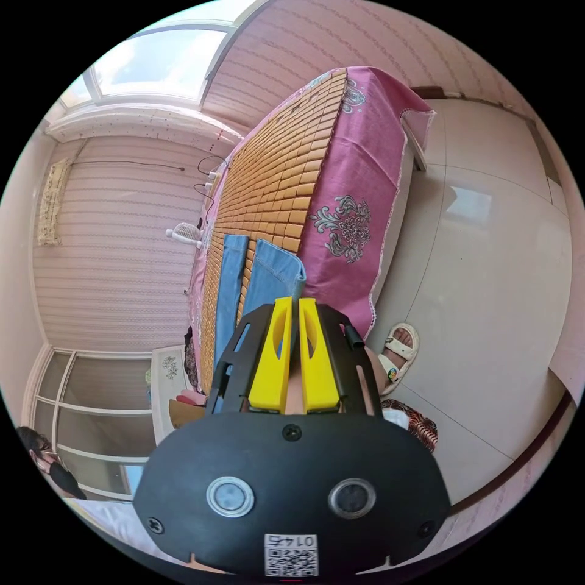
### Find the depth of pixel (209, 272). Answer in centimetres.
Estimated at 84.9 centimetres.

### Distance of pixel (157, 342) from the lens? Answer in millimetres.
Roughly 1855 millimetres.

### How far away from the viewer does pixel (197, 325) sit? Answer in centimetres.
Close to 122.6 centimetres.

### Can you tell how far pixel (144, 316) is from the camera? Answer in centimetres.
That's 166.5 centimetres.

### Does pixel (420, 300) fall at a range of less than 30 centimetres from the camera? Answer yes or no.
No.

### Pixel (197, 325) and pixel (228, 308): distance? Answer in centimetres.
Estimated: 92.2 centimetres.

